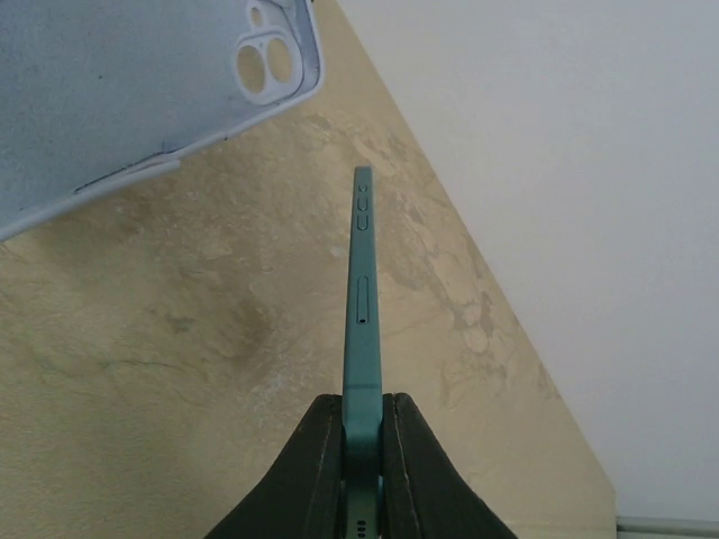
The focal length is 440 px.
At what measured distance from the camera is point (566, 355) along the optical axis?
476 millimetres

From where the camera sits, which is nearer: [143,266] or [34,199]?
[34,199]

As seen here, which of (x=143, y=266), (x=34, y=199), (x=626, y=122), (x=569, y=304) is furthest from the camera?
(x=569, y=304)

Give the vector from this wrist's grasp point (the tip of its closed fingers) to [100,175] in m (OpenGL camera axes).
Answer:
(-0.071, 0.058, -0.024)

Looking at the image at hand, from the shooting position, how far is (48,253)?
15.8 centimetres

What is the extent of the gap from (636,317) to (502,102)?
0.798ft

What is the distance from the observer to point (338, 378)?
9.78 inches

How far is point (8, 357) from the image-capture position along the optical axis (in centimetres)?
14.1

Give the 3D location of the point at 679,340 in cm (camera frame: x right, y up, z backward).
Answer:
(30.6, -7.1, -41.6)

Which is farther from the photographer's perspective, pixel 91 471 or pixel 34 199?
pixel 91 471

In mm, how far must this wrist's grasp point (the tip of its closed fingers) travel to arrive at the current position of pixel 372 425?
17

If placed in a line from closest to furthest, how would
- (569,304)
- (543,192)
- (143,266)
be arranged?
(143,266) < (543,192) < (569,304)

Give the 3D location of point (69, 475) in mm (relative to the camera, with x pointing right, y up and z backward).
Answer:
(-96, -69, -143)

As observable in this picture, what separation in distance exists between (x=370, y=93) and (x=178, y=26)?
263 mm

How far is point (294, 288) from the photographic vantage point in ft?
0.804

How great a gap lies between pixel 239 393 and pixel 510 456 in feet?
0.890

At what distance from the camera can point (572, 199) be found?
39.1 centimetres

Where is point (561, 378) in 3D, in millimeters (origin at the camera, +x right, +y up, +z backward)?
(228, -127, -495)

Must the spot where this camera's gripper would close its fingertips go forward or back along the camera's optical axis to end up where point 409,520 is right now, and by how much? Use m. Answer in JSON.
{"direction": "back", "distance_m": 0.043}

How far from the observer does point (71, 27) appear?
0.114 m

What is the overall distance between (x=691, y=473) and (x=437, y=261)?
0.401m

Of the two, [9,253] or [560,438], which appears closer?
[9,253]

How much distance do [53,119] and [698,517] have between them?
71.0 centimetres

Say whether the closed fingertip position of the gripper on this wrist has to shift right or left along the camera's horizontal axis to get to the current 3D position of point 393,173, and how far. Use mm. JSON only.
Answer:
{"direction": "right", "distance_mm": 28}

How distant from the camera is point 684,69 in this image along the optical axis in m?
0.312

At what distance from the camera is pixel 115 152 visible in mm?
122

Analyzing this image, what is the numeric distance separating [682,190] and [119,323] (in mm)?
407
